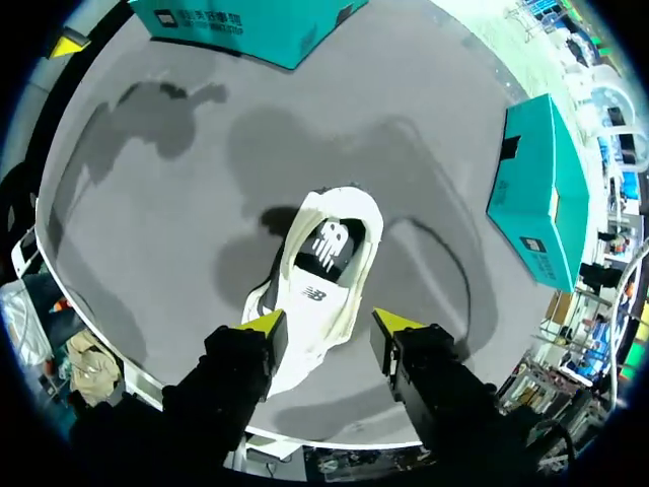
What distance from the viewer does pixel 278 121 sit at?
250 mm

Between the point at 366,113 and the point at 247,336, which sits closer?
the point at 247,336

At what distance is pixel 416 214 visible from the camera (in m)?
0.294

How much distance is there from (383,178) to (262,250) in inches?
7.38

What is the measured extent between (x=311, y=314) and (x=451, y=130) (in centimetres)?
35.0

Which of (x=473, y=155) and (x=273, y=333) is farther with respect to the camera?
(x=473, y=155)

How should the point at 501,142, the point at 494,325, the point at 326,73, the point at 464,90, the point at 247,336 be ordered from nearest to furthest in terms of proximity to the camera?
the point at 247,336 < the point at 326,73 < the point at 464,90 < the point at 501,142 < the point at 494,325

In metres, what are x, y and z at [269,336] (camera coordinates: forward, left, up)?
(0.081, 0.025, -0.043)

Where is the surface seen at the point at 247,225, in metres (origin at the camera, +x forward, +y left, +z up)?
(0.259, 0.103, 0.011)

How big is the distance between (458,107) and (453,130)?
0.060m

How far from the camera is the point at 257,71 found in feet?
0.770

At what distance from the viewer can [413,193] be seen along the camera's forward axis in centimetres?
29.0

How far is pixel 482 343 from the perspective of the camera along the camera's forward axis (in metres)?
0.362

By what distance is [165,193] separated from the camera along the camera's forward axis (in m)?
0.233

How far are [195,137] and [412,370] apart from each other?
32.9 cm

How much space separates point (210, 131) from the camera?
0.236 m

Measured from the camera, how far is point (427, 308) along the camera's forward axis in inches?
12.46

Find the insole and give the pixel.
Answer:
[327, 245]
